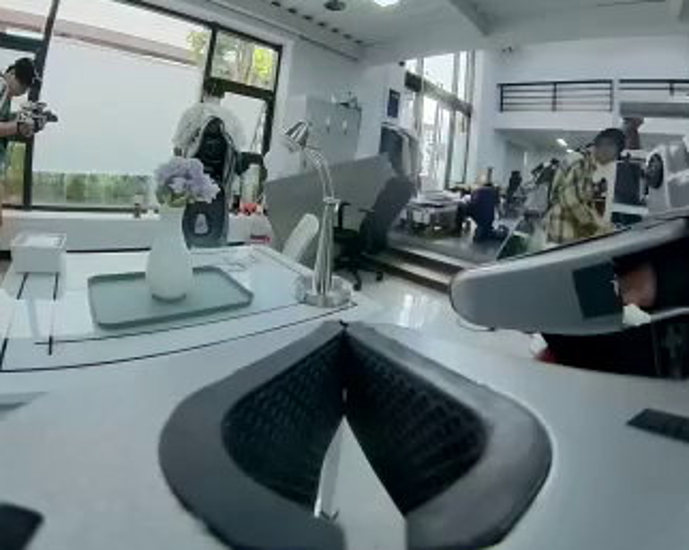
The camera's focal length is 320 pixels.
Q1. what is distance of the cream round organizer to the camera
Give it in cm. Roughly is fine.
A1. not in the image

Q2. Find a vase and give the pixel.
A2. column 167, row 257

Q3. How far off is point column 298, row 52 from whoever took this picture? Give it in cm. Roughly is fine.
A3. 318

